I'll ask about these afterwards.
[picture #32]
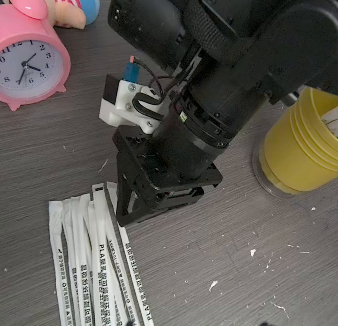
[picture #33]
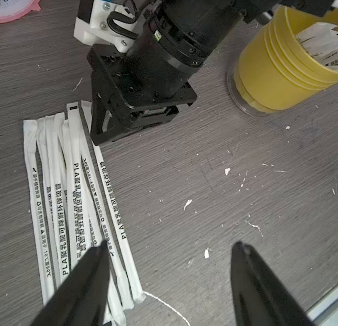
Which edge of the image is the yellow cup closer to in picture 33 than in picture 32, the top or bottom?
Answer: Top.
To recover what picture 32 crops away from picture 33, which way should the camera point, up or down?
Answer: Down.
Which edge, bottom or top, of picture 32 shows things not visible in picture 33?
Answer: Top.
